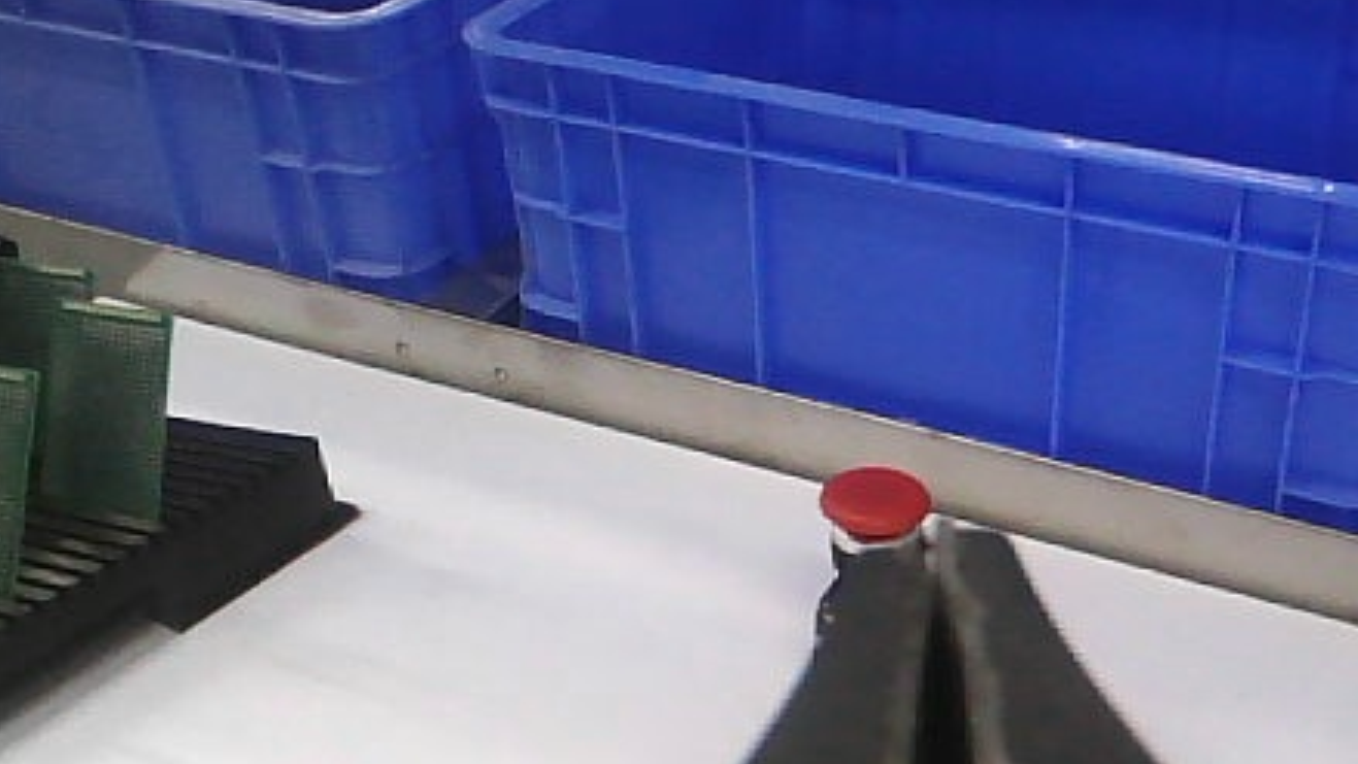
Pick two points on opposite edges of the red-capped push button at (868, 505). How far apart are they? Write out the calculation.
Real size: about 3.7 cm
Edges: (821, 505), (929, 505)
Size in the image = 929 - 821 = 108 px
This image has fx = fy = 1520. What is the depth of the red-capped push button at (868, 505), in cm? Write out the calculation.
Distance = focal length * real size / size in the image = 1520 * 3.7 / 108 = 52.1 cm
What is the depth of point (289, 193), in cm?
74.8
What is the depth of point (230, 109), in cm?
73.6
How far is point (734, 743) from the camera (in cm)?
51.8
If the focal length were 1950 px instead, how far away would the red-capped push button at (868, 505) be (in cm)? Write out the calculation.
Distance = focal length * real size / size in the image = 1950 * 3.7 / 108 = 66.8 cm
